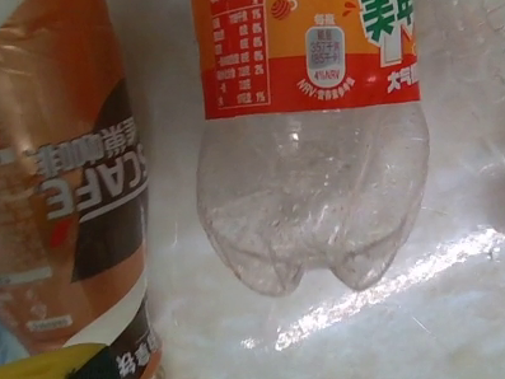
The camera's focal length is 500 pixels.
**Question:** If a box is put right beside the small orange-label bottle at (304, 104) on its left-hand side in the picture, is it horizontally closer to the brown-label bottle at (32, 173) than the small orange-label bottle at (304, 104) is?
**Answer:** yes

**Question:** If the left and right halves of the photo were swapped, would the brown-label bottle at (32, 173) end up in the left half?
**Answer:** no

